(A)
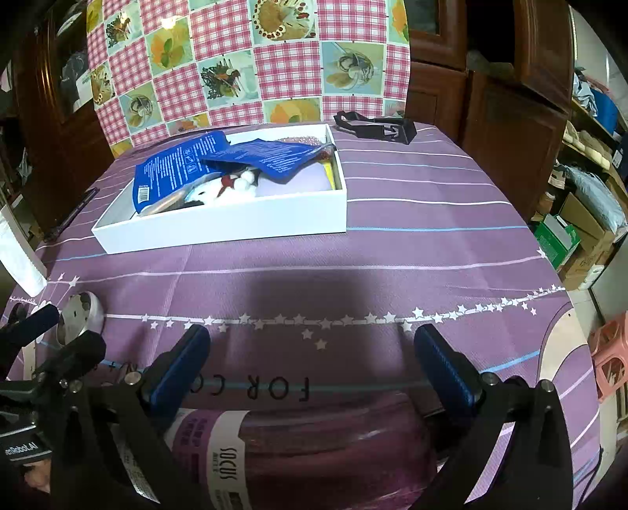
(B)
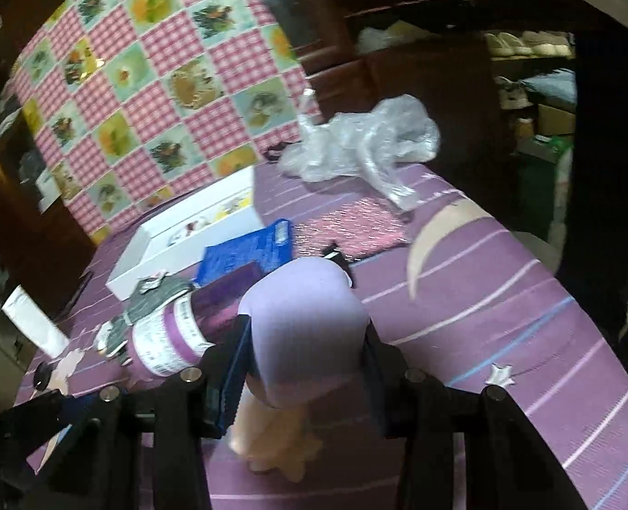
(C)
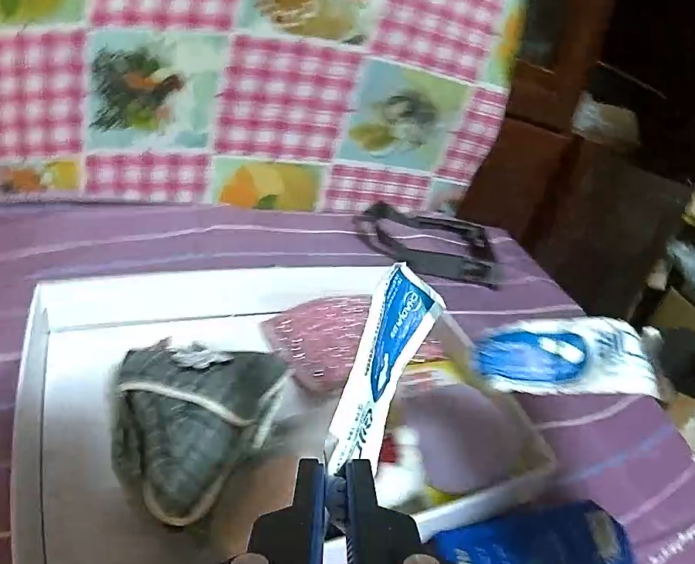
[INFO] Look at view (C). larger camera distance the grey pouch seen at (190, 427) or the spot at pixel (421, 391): the spot at pixel (421, 391)
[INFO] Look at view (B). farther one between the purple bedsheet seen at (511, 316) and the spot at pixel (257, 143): the spot at pixel (257, 143)
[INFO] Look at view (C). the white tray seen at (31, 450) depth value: 0.18 metres
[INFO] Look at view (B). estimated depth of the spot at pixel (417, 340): 0.17 metres
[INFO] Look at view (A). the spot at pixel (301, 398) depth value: 0.11 metres
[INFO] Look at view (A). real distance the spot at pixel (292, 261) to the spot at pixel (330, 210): 0.05 metres
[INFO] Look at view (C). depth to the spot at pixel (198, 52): 0.37 metres
